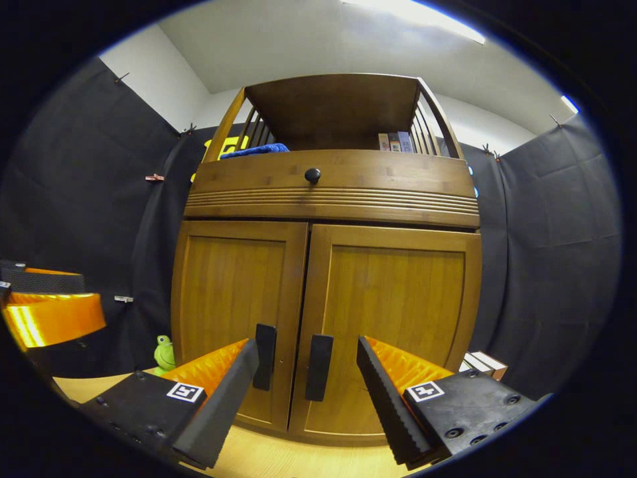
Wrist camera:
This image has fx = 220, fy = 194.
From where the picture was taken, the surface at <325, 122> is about 738 mm away.
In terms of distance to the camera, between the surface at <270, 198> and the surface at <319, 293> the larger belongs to the surface at <270, 198>.
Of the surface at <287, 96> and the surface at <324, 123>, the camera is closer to the surface at <287, 96>.
